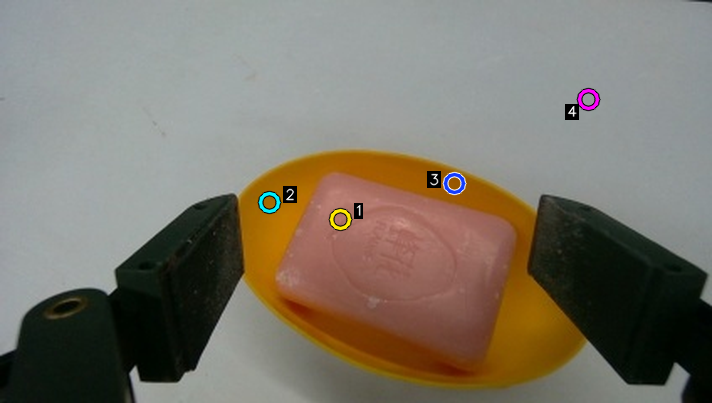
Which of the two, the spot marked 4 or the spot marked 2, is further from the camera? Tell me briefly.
Probably the spot marked 4.
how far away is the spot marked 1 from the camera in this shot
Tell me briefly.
Its depth is about 13.3 centimetres.
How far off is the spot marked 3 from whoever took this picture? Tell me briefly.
13.5 centimetres or so.
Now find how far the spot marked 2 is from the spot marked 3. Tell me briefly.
I get 7.3 centimetres.
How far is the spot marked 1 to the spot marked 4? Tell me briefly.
It's about 16.7 centimetres.
